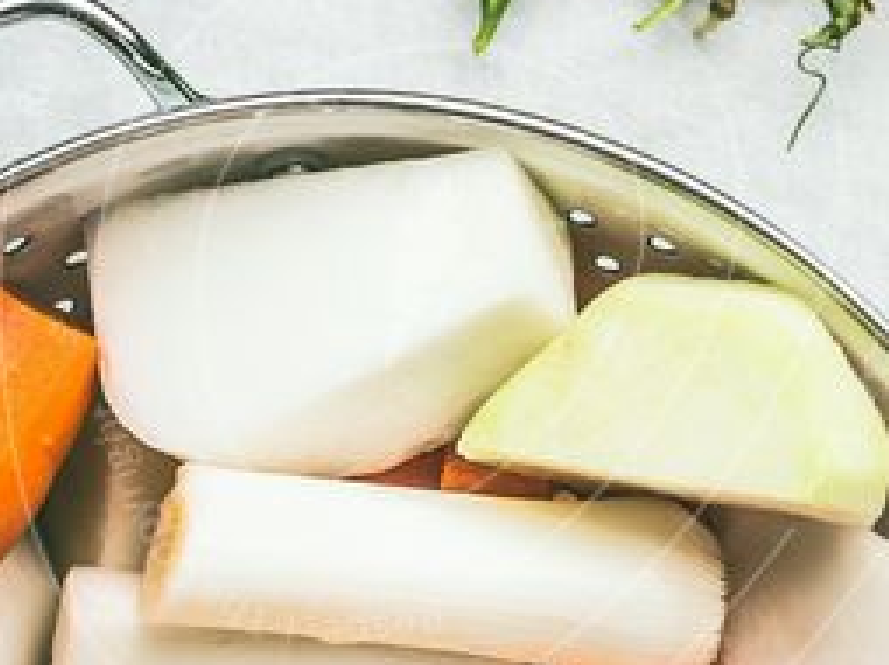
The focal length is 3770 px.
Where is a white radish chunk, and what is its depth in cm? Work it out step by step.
Pixel: (439, 575)
Edge pixels: (152, 547), (719, 603)
Size in the image = √((719 − 152)² + (603 − 547)²) = 570 px
Physical size ≈ 9.1 cm
Depth = focal length × physical size ÷ size in the image = 3770 × 9.1 ÷ 570 = 60.2 cm
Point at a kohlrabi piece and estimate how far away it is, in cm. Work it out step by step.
Pixel: (327, 309)
Edge pixels: (99, 348), (568, 264)
Size in the image = √((568 − 99)² + (348 − 264)²) = 476 px
Physical size ≈ 7.6 cm
Depth = focal length × physical size ÷ size in the image = 3770 × 7.6 ÷ 476 = 60.2 cm
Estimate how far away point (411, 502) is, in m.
0.60
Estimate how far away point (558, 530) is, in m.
0.60
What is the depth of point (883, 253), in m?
0.68
